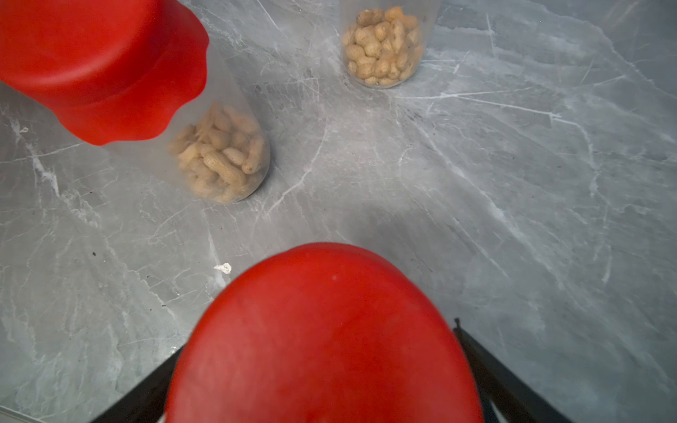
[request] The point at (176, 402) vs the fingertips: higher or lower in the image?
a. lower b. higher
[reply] a
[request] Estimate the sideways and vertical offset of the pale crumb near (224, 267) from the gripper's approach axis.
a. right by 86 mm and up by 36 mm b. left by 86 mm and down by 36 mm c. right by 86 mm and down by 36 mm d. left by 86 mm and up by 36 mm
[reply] b
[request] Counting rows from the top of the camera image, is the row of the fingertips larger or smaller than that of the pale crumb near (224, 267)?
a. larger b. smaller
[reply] a
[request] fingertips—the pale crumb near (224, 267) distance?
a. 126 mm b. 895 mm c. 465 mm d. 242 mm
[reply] a
